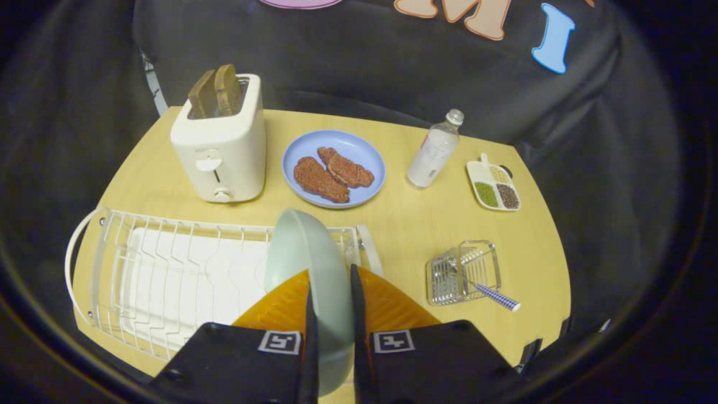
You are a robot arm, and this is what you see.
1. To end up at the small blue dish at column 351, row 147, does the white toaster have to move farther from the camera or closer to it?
Farther.
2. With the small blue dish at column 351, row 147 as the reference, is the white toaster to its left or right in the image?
Left.
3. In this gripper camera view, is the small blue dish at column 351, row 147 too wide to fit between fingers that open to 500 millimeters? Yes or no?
No.
